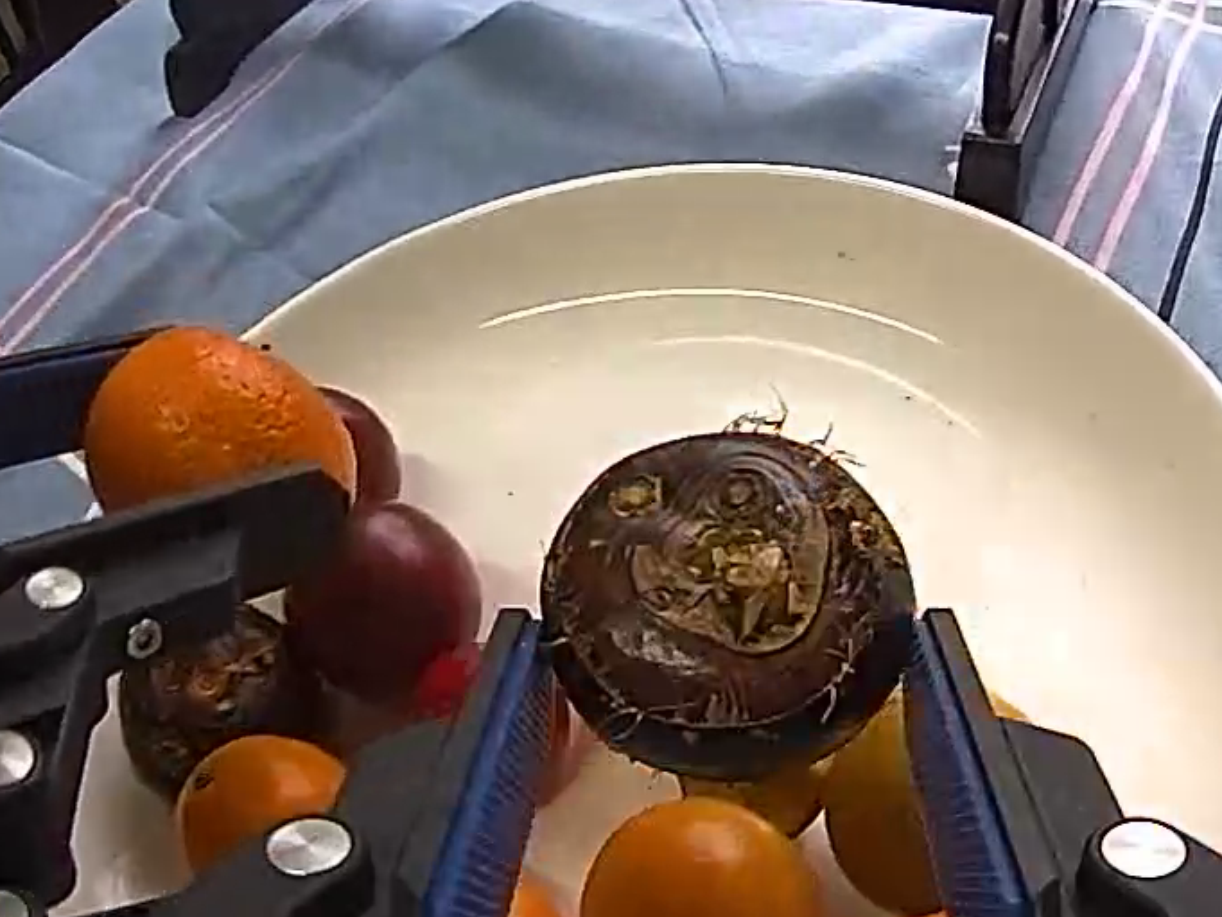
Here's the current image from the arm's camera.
1. Moving the center of a region of interest from the biggest orange at (x=200, y=406) over to the dark wrinkled fruit at (x=727, y=593), is the horizontal move to the right or left?
Right
2. Which of the dark wrinkled fruit at (x=727, y=593) or the biggest orange at (x=200, y=406) leaves more empty space between itself and the bottom of the image?
The biggest orange
3. Is this statement false or true: the biggest orange at (x=200, y=406) is not to the right of the dark wrinkled fruit at (x=727, y=593)?
True
